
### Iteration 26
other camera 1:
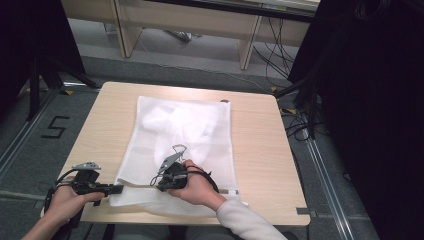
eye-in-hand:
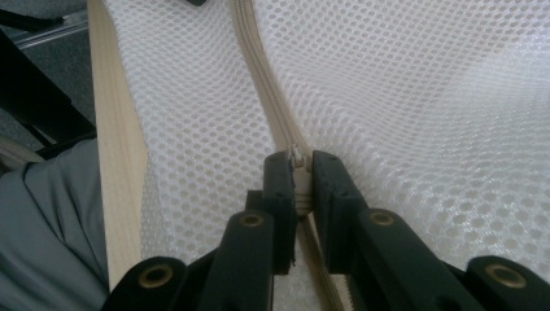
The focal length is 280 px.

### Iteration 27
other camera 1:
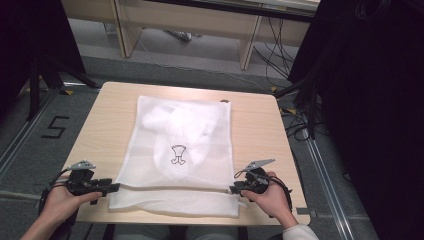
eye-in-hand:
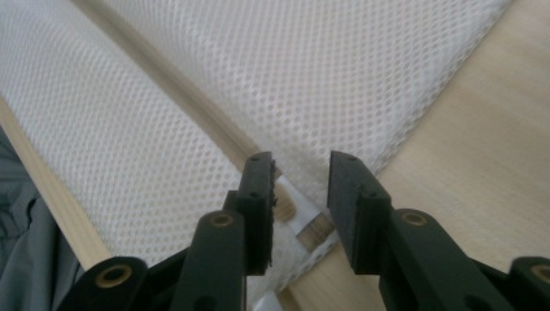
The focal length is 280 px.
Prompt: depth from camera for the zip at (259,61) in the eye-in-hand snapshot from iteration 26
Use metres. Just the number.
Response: 0.129

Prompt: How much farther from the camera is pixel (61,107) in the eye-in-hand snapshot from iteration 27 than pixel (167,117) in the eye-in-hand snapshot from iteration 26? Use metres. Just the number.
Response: 0.042

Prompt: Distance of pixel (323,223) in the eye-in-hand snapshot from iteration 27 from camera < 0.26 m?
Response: Yes.

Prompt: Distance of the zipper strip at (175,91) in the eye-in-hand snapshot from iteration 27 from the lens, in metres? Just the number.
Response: 0.160

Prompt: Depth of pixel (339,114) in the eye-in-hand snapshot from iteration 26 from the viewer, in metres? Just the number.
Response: 0.102

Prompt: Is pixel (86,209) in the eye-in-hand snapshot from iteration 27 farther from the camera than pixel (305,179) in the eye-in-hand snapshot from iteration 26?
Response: Yes.

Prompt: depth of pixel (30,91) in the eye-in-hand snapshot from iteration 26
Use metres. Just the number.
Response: 0.305

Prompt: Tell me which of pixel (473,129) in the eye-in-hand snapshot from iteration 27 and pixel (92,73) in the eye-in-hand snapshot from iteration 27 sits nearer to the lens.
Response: pixel (473,129) in the eye-in-hand snapshot from iteration 27

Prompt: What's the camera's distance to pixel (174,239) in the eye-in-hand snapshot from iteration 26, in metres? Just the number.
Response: 0.094

